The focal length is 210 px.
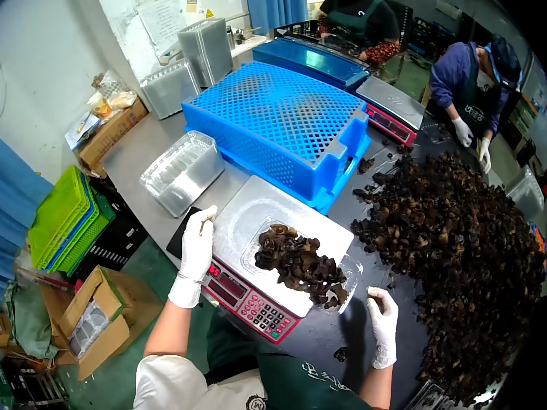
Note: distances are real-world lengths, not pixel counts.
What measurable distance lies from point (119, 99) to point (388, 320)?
1.269 meters

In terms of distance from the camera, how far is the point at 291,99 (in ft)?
1.875

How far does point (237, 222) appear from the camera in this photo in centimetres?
47.1

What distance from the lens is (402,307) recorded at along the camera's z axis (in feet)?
1.479

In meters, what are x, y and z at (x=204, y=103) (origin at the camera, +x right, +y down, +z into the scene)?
(-0.211, -0.323, 0.586)

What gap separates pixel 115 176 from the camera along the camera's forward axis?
0.690 m

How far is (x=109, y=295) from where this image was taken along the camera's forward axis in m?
0.703

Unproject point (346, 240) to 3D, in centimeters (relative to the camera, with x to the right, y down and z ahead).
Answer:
(16.5, 7.7, 44.6)

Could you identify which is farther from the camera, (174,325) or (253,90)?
(253,90)

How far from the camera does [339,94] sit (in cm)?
58.7

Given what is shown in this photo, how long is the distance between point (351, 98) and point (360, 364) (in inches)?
30.20

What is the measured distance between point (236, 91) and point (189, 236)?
49.6 centimetres

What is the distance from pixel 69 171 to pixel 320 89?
138.0cm

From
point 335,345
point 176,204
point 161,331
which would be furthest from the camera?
point 176,204

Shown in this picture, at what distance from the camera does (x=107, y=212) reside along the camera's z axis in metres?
0.979

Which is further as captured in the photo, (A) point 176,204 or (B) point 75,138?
(B) point 75,138

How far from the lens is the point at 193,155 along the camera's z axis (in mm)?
577

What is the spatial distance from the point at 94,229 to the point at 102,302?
425mm

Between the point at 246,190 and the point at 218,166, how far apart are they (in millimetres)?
157

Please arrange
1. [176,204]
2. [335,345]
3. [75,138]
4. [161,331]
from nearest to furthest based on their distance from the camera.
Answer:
[161,331] → [335,345] → [176,204] → [75,138]

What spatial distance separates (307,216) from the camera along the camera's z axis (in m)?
0.472

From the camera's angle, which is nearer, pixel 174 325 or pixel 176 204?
pixel 174 325

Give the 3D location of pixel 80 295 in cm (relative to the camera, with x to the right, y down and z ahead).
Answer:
(-93.9, 45.5, 63.3)
